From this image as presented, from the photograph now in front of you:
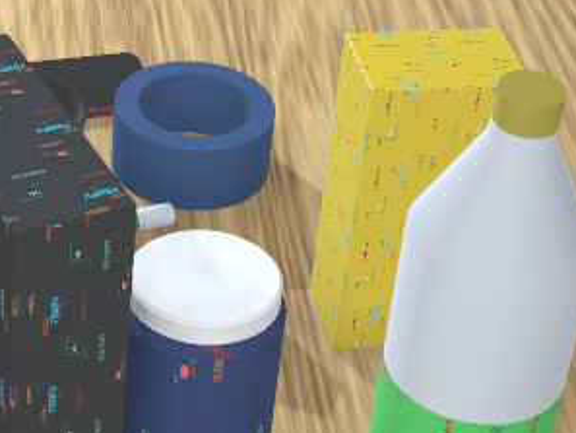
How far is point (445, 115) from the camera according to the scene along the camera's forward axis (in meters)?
1.083

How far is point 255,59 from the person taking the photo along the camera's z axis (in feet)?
4.691

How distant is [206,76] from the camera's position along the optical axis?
4.322 ft

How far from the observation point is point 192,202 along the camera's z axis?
1.268 meters

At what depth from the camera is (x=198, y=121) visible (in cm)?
133.9

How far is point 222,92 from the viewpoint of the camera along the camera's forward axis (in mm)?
1320

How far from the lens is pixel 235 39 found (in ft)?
4.754

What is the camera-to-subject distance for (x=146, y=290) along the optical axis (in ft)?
3.270

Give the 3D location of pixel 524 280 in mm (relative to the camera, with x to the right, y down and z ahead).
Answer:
(104, 28, 853)

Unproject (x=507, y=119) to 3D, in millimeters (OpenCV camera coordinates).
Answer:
(94, -42, 838)
